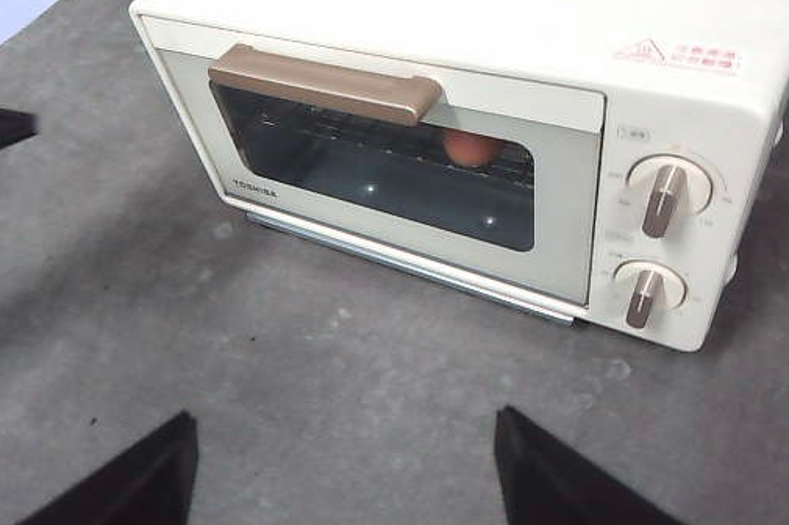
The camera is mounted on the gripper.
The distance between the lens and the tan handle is 35.9 cm.
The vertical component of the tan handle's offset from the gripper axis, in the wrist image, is 2.5 cm up.
